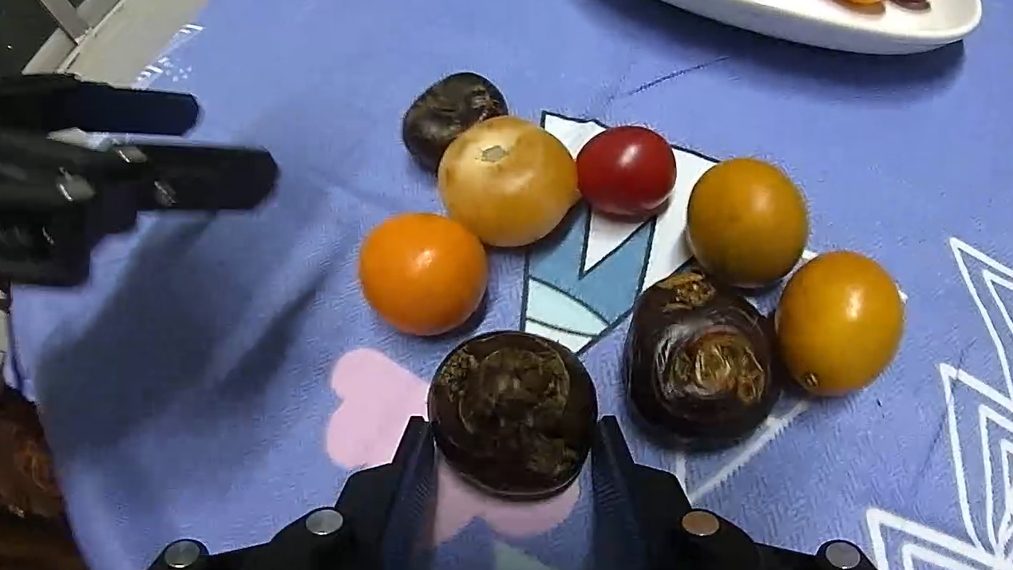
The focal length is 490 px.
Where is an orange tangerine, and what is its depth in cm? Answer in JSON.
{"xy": [425, 274], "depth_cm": 13.1}
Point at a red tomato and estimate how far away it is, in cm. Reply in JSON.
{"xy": [626, 172], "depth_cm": 13.8}
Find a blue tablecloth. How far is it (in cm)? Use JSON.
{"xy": [273, 26], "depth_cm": 28.2}
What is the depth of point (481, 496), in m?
0.128
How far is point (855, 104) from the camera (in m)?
0.155
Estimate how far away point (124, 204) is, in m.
0.080
